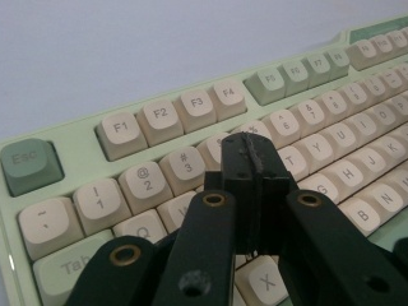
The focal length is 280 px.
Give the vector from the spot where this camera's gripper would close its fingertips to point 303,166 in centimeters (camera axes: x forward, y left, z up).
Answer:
(2.0, -3.3, -0.4)

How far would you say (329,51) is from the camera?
6.80 inches

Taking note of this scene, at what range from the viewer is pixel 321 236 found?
0.06m

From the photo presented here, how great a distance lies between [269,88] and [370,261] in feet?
0.37

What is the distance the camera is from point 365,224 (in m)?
0.12

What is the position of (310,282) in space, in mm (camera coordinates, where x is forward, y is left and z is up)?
(63, -25, -30)

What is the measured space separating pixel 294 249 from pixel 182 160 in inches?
2.51

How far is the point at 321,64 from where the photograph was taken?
0.17 metres

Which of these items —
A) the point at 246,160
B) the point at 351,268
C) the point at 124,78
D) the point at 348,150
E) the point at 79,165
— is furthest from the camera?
the point at 124,78

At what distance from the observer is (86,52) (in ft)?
0.65

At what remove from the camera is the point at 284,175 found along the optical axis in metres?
0.08

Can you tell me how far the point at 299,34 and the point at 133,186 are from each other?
219 mm

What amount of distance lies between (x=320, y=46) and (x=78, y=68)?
20.3 cm

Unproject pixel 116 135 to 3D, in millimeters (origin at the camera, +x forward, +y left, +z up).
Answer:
(119, 37, 7)

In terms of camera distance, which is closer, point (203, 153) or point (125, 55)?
point (203, 153)

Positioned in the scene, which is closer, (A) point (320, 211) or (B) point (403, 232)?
(A) point (320, 211)

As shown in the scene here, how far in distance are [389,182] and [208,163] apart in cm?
9.4

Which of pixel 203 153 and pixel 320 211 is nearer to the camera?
pixel 320 211

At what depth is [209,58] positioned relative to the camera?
0.21 m

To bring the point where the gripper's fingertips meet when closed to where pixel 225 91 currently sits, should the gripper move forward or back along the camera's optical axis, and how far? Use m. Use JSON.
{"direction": "forward", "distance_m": 0.030}

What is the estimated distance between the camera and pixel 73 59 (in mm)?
194

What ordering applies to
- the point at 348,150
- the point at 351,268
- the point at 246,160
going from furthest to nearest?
the point at 348,150
the point at 246,160
the point at 351,268

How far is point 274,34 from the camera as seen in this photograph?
245mm

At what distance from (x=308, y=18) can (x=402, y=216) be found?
0.21 metres

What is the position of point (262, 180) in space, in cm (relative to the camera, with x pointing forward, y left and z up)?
(7.5, -1.6, -0.8)

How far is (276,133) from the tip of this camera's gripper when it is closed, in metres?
0.04

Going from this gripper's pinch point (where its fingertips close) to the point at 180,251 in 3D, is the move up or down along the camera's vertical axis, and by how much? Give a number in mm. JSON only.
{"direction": "down", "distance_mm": 18}
